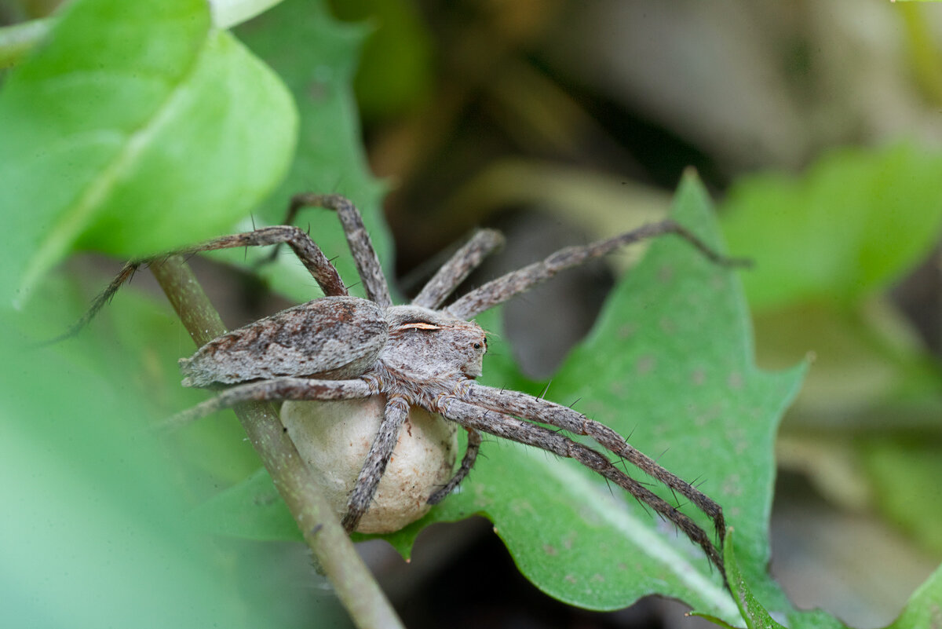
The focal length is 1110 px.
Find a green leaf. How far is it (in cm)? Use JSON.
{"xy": [664, 407], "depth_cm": 6.9}
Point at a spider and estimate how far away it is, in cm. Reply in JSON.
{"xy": [414, 359], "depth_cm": 6.2}
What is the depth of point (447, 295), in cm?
7.1
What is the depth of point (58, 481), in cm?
3.7
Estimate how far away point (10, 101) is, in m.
0.04
